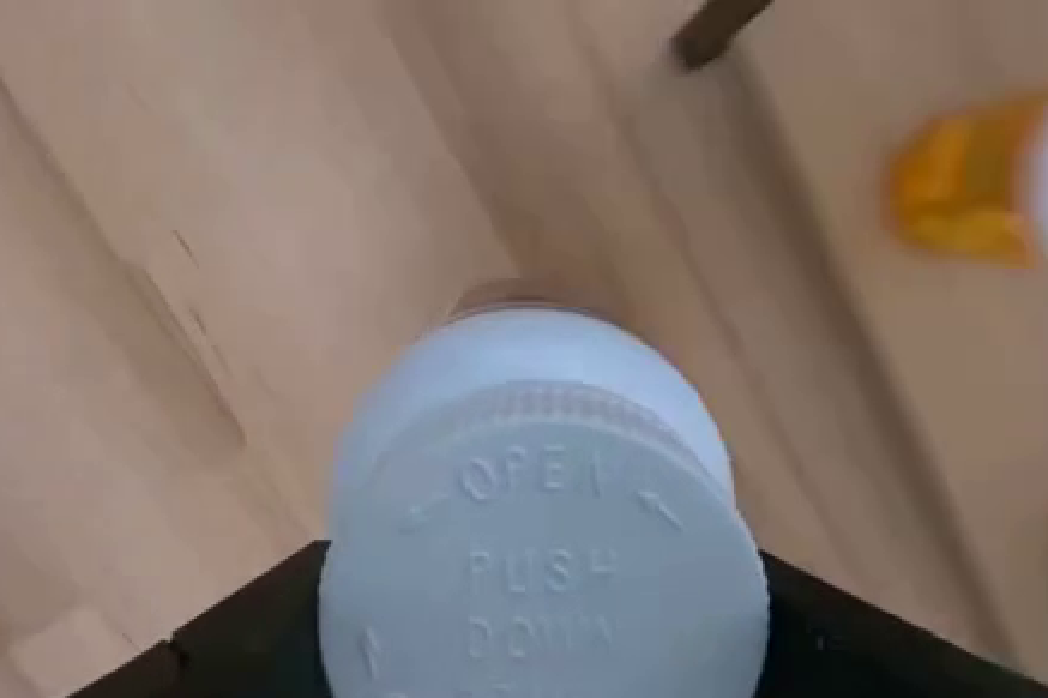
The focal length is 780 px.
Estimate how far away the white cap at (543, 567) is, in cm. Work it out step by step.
Actual size ~ 4.6 cm
Edges: (327, 567), (761, 567)
Apparent size = 761 - 327 = 434 px
Distance from the camera = focal length * actual size / apparent size = 780 * 4.6 / 434 = 8.3 cm
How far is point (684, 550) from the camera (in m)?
0.082
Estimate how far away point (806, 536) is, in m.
0.279
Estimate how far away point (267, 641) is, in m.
0.075
